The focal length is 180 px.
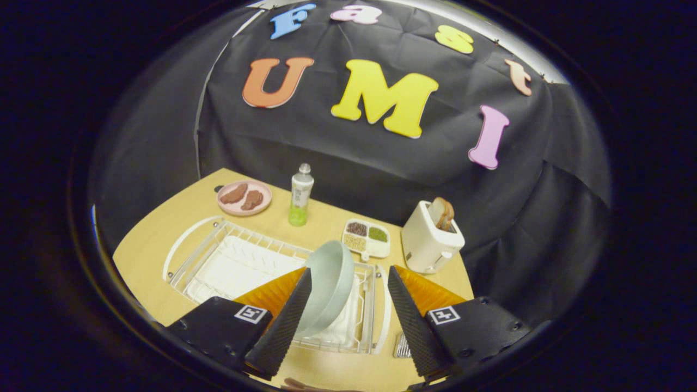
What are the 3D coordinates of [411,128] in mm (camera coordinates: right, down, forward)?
(211, -301, 563)

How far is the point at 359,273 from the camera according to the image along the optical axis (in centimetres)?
40.5

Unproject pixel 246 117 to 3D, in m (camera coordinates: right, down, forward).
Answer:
(-0.464, -0.416, 0.574)

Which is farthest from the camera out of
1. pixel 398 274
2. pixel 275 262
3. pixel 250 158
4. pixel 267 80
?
pixel 250 158

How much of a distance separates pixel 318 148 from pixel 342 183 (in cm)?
18.3

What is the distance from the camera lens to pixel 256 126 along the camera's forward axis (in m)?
0.598

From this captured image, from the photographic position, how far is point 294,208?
19.28 inches

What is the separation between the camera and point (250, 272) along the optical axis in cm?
31.9

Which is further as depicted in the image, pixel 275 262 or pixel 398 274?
pixel 275 262

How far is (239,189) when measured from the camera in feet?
1.845

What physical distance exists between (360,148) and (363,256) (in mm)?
429

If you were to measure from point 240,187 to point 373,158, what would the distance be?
1.730ft

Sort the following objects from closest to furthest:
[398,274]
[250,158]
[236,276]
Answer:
1. [398,274]
2. [236,276]
3. [250,158]

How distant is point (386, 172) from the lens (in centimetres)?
65.6

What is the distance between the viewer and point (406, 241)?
0.530 meters

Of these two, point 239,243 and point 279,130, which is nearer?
point 239,243

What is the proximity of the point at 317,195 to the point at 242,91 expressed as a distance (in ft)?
2.212

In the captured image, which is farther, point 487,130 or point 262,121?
point 262,121

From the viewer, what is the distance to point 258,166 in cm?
70.0

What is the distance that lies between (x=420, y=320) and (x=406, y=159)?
2.067ft

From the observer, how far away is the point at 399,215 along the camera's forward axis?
0.734m

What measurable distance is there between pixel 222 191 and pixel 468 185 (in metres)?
0.968

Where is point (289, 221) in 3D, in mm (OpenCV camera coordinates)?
(-201, 75, 523)
